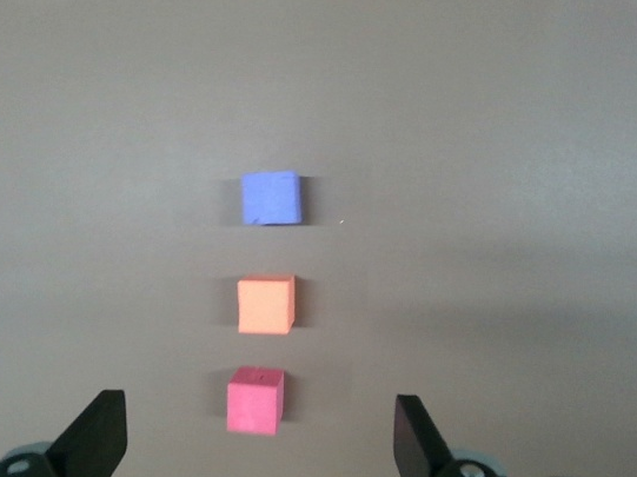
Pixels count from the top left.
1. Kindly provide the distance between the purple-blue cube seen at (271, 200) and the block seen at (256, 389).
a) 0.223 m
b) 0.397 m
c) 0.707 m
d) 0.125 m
a)
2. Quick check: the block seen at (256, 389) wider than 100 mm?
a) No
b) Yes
a)
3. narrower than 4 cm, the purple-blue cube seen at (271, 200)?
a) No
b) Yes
a)
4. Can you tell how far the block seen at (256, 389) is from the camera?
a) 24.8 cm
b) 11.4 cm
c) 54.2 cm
c)
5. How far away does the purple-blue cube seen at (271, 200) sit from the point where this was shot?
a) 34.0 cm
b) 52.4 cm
b)
